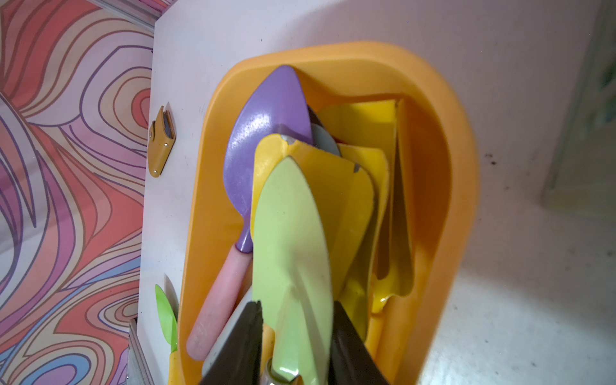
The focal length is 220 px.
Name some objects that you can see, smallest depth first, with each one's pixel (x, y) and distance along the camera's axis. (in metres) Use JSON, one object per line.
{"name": "purple trowel", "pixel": [278, 105], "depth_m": 0.115}
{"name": "green trowel", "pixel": [167, 320], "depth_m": 0.375}

